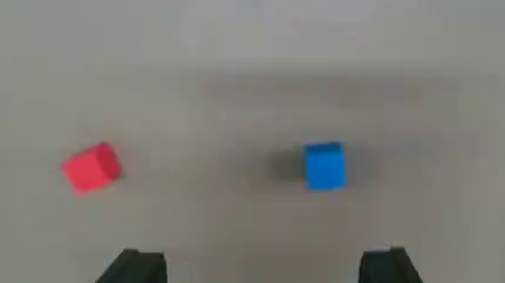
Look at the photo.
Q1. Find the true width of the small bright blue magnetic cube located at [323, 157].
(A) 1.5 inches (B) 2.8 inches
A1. (A)

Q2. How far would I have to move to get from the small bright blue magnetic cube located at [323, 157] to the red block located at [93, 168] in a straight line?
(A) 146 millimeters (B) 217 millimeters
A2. (B)

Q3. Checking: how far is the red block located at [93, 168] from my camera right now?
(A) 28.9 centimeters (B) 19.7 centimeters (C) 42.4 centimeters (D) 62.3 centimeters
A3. (C)

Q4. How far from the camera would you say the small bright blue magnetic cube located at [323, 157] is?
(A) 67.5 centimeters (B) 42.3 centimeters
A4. (B)

